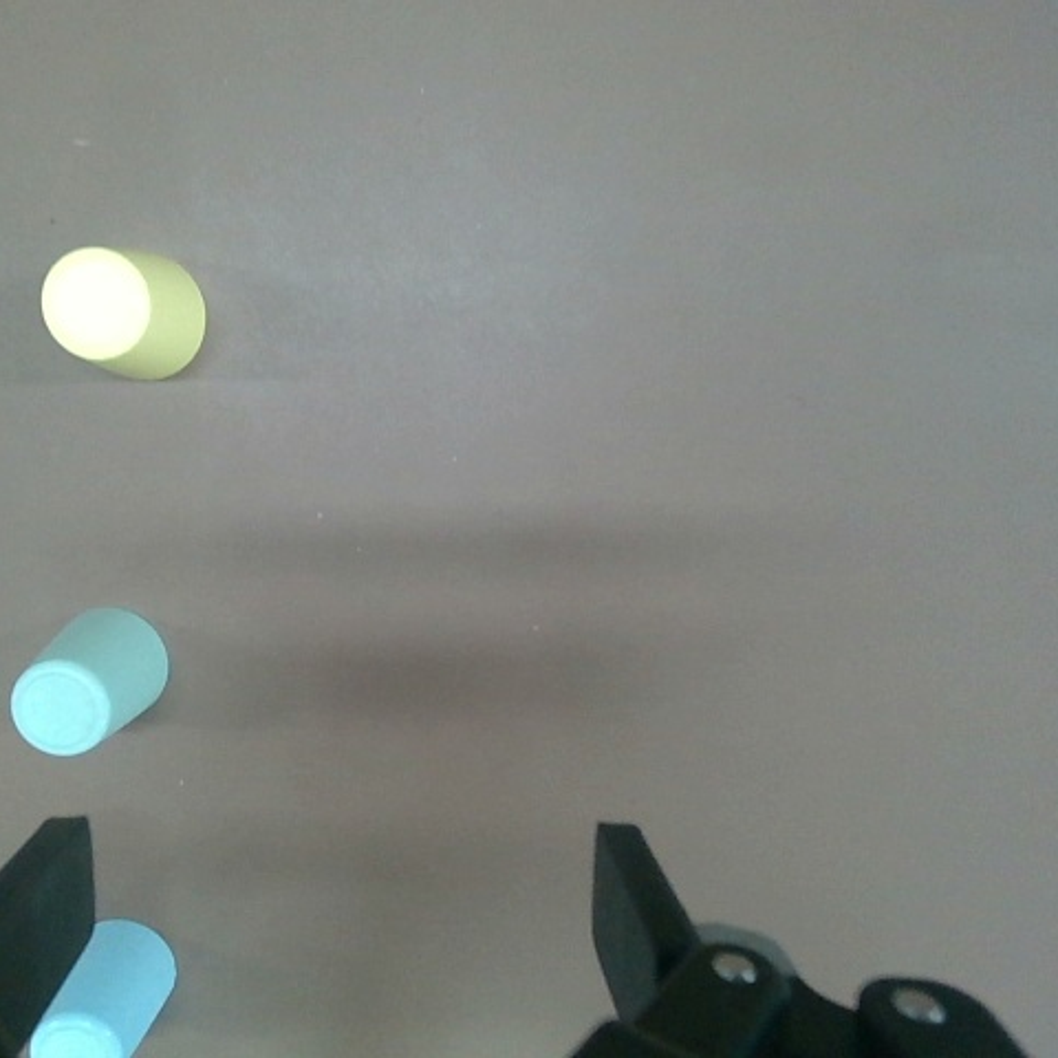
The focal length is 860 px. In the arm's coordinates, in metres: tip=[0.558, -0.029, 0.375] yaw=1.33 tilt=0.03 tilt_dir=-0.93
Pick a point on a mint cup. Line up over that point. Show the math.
Mint cup: pixel (102, 671)
Where the gripper would land: (395, 546)
Error right in the picture: about -0.164 m
Error up in the picture: about -0.059 m
Picture right, in the arm's axes = (cos(yaw), sin(yaw)) = (cos(1.33), sin(1.33)) = (0.238, 0.971)
Picture up, in the arm's axes = (-sin(yaw), cos(yaw)) = (-0.971, 0.238)
Move = error right * picture right + error up * picture up = -0.164 * (0.238, 0.971) + (-0.059) * (-0.971, 0.238) = (0.018, -0.173) m
Target = tip + move = (0.558, -0.029) + (0.018, -0.173) = (0.576, -0.202) m
Length of the move = sqrt(0.018^2 + (-0.173)^2) = 0.174 m
Lined up already (within 0.02 m)? 0.174 >= 0.02, so no
